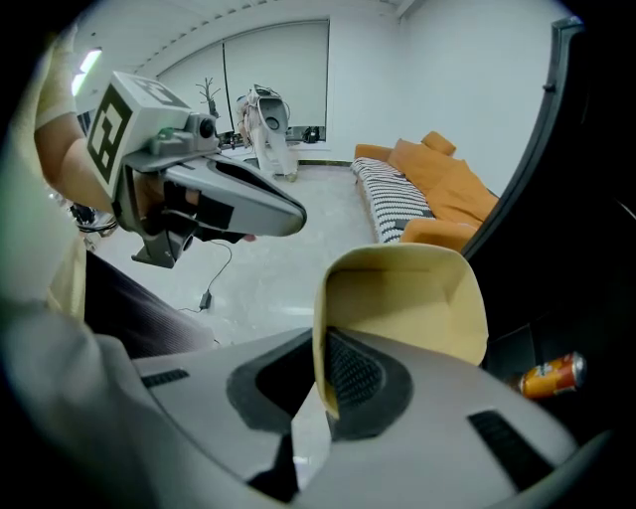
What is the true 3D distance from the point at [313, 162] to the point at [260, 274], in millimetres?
Roughly 2369 mm
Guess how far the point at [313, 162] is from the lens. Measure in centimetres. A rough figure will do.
Roughly 245 cm
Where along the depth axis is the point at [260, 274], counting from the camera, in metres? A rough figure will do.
Roughly 0.96 m
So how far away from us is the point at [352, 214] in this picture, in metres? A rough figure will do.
Roughly 1.44 m
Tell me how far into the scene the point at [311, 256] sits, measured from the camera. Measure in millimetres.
Roughly 1073 mm
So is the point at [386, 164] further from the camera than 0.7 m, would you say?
Yes
